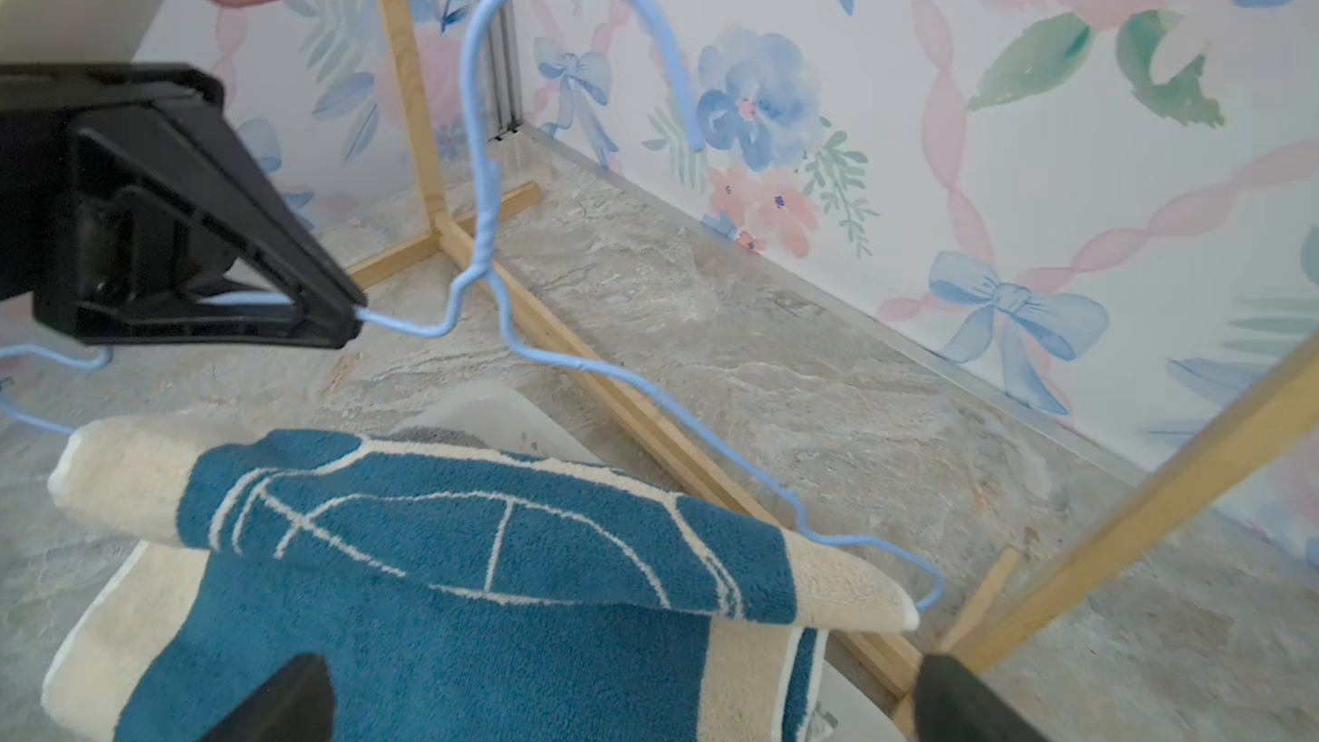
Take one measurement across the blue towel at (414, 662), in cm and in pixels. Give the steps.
Real size ≈ 34.4 cm
Edges: (73, 632), (812, 699)
Size in the image = √((812 − 73)² + (699 − 632)²) = 742 px
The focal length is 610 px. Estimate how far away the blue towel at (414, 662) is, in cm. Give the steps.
Distance from the camera = focal length × real size ÷ size in the image = 610 × 34.4 ÷ 742 = 28.3 cm
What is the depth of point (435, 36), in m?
0.786
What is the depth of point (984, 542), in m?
0.490
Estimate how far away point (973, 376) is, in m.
0.612
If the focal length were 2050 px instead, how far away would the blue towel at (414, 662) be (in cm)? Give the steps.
Distance from the camera = focal length × real size ÷ size in the image = 2050 × 34.4 ÷ 742 = 95.0 cm
